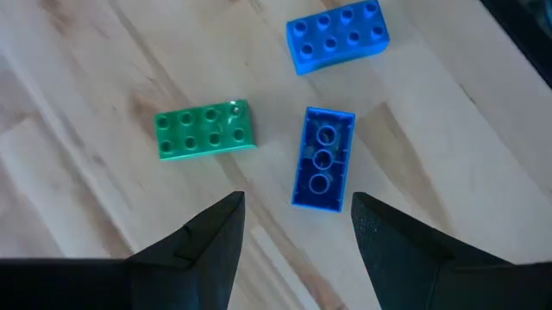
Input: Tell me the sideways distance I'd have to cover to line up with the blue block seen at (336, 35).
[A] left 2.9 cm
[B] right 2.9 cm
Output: B
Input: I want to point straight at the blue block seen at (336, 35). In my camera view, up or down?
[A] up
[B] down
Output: A
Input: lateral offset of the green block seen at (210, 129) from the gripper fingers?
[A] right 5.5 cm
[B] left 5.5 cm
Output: B
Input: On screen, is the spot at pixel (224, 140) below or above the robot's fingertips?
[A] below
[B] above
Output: B
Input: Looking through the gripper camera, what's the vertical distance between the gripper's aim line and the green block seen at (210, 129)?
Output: up 1.0 cm
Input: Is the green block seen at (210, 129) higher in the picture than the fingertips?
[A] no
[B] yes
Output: B
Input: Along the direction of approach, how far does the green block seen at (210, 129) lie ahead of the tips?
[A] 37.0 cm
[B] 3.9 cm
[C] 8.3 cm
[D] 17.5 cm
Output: C
